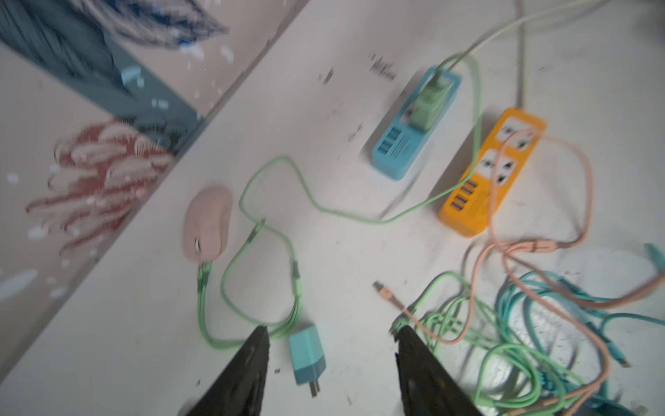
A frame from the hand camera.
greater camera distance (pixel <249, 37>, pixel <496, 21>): pixel <249, 37>
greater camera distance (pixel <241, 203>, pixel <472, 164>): pixel <241, 203>
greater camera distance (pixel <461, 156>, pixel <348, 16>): pixel <348, 16>
